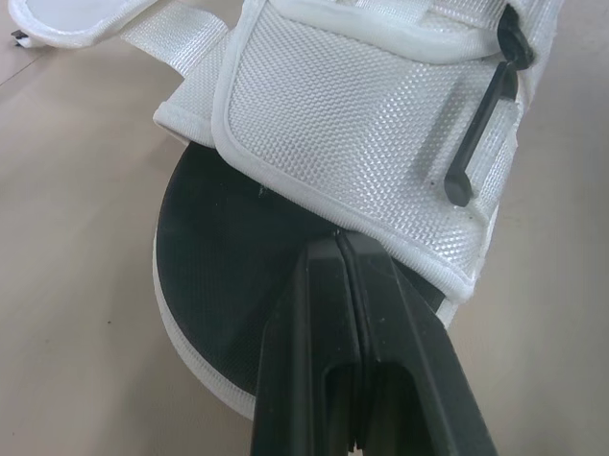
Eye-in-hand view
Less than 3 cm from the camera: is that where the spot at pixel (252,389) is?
No
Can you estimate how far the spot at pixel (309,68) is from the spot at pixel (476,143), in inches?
I get 1.9 in.
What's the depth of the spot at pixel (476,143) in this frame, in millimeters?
About 88 mm from the camera.
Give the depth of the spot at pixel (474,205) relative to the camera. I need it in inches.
About 3.5 in from the camera.
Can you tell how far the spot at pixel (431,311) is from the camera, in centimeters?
It's 6.6 cm away.
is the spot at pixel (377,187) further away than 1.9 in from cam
Yes
